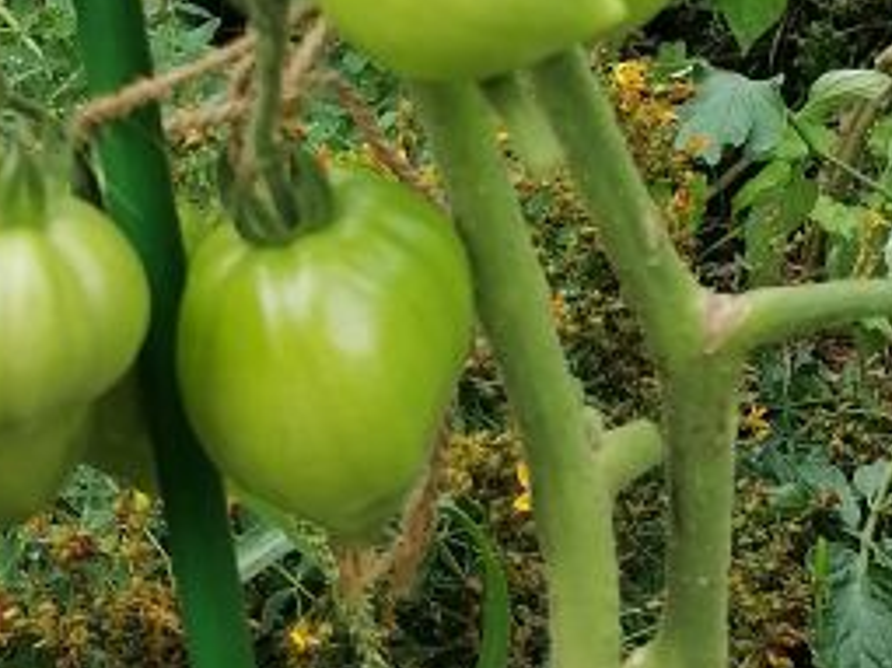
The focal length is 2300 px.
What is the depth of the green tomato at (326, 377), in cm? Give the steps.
Endpoints: (345, 161), (345, 545)
Physical size ≈ 9.8 cm
Size in pixels = 545 - 161 = 384 px
Distance from the camera = focal length × physical size / size in pixels = 2300 × 9.8 / 384 = 58.7 cm
